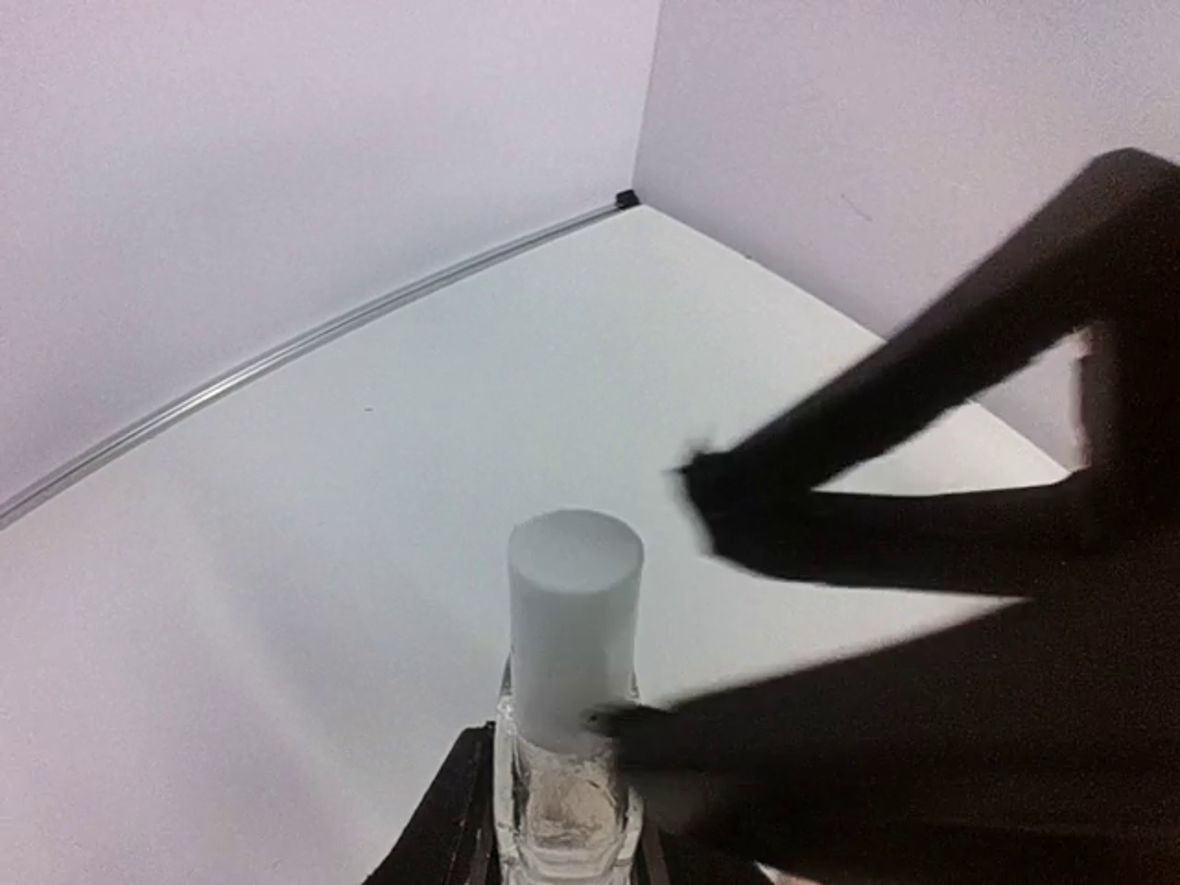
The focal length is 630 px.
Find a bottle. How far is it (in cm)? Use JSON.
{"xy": [566, 819], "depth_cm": 7.0}
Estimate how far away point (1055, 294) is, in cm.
5.4
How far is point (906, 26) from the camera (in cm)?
46.8
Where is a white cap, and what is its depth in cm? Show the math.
Pixel: (576, 561)
Endpoints: (513, 631), (635, 631)
Size in the image = 635 - 513 = 122 px
Physical size ~ 1.4 cm
Depth = focal length * physical size / size in the image = 630 * 1.4 / 122 = 7.2 cm
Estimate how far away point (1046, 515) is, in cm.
7.8
